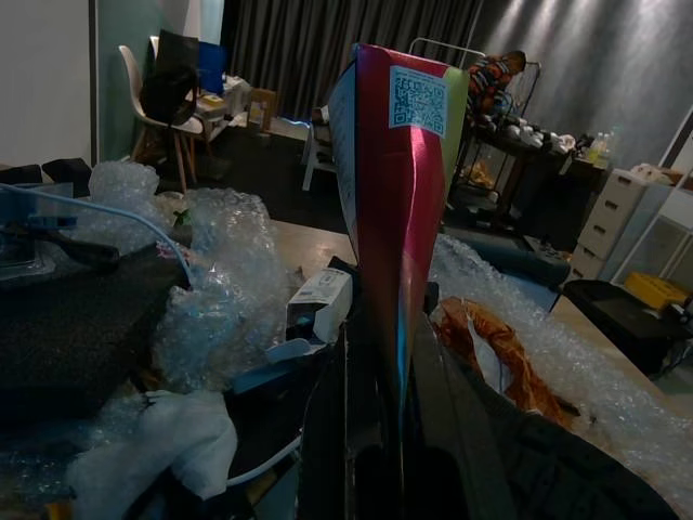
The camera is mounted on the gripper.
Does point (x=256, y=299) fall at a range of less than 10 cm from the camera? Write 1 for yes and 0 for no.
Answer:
0
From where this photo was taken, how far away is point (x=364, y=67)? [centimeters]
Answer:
10.3 cm
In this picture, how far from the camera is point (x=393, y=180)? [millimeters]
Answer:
90 mm
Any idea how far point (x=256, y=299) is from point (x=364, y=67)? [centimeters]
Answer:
22.4 cm
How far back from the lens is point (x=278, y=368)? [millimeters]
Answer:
273 mm
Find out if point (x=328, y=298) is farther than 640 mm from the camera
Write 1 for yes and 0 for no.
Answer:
0
